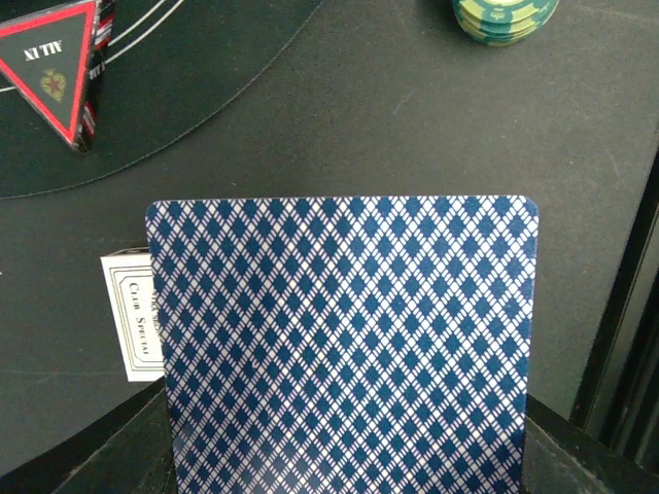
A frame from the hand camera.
1. Okay, the point at column 253, row 427 versus the point at column 144, row 179: which one's closer to the camera? Use a full sentence.
Of the point at column 253, row 427 and the point at column 144, row 179, the one in front from the camera's view is the point at column 253, row 427.
